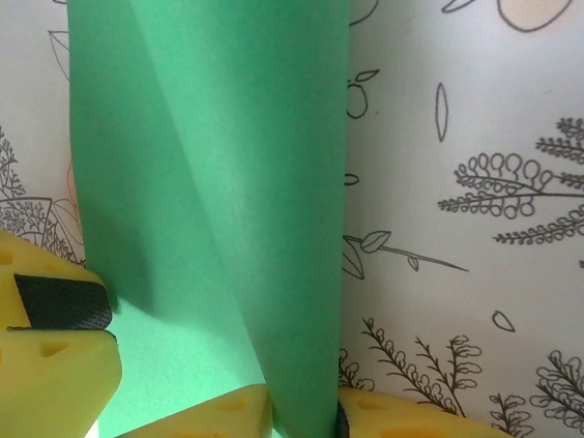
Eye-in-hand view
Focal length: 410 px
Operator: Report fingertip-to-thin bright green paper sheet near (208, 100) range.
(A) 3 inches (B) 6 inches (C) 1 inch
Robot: A
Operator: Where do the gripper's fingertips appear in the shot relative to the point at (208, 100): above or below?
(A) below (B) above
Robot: A
